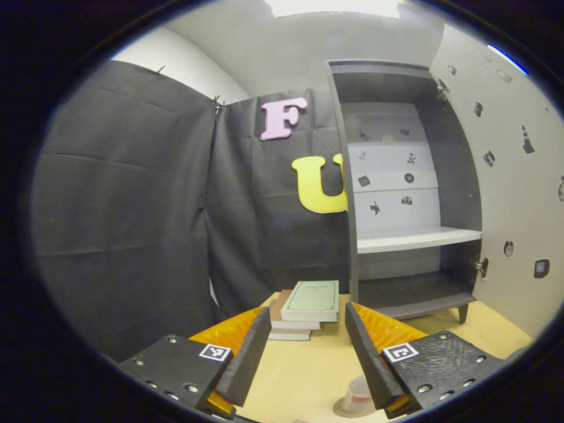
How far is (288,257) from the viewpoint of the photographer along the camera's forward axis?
0.937 metres

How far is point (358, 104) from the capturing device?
671 millimetres

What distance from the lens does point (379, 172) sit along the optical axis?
63.8cm

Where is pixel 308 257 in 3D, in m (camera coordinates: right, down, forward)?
(0.127, 0.263, 0.905)

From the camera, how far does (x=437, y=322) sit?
341mm

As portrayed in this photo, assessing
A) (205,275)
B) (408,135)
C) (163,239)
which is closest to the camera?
(408,135)

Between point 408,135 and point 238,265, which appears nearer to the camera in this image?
point 408,135

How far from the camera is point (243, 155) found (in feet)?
3.462

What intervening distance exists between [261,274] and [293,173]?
644mm

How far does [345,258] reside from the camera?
83.3cm

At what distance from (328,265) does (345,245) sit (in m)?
0.139

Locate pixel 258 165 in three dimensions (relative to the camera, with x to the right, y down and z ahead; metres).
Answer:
(-0.137, -0.287, 1.017)

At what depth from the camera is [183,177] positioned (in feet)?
2.990

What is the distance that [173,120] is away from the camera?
826 mm

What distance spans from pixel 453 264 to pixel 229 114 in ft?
5.141

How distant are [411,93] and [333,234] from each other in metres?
0.826

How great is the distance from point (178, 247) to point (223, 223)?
0.305m

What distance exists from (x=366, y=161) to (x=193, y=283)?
1.052 m

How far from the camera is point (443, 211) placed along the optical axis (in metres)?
0.515

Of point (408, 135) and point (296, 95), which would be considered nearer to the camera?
point (408, 135)

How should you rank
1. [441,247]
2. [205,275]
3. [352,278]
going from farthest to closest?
1. [205,275]
2. [441,247]
3. [352,278]

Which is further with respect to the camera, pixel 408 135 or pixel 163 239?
pixel 163 239

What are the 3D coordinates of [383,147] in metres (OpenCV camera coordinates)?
(0.402, -0.300, 0.633)
